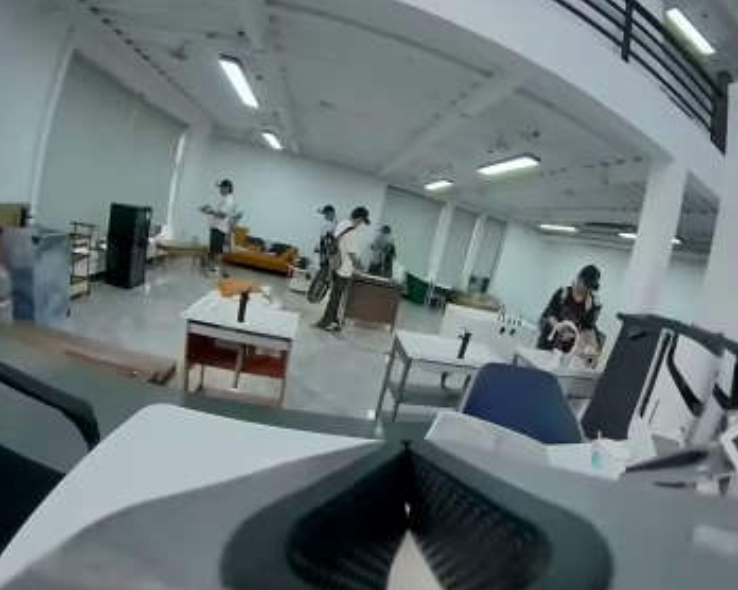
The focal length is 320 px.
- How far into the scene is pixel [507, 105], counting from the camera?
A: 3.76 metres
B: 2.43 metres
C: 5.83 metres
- B
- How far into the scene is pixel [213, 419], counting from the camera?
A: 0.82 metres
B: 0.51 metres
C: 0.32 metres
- B
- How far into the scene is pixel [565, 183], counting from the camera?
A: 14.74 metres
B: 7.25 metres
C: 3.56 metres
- C
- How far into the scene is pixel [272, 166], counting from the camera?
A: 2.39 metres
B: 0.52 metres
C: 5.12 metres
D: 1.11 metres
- C
